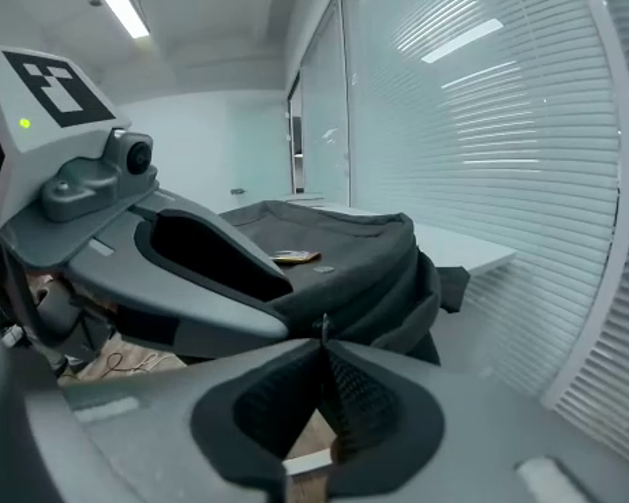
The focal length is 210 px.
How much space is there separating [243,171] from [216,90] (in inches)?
50.58

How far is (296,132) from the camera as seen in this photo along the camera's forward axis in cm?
276.4

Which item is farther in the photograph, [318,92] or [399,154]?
[318,92]

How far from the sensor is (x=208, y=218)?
118mm

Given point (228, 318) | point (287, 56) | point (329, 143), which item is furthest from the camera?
point (287, 56)

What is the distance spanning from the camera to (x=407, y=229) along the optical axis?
205mm

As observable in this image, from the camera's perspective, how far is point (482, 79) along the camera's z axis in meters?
0.326

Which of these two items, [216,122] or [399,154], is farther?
[216,122]

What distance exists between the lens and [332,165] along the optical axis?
4.438 ft

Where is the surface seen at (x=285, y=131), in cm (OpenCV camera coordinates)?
(-44.0, -177.0, 276.2)

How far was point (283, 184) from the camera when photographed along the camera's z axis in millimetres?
3001

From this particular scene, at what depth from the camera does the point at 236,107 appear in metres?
2.490

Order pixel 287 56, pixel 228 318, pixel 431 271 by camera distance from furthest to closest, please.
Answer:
pixel 287 56 > pixel 431 271 > pixel 228 318

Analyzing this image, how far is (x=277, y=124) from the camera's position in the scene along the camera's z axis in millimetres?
2705

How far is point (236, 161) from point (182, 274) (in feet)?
10.303

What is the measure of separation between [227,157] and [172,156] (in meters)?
0.812

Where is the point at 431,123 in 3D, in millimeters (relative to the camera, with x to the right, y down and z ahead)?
(372, -408, 529)

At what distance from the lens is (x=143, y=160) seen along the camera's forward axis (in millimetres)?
88

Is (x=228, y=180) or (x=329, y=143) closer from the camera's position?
(x=329, y=143)

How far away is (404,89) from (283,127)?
2600 millimetres

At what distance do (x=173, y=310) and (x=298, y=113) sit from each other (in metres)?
3.254

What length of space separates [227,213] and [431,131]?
65.2 centimetres

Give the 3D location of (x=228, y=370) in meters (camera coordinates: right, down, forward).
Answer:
(-0.032, 0.044, 0.069)
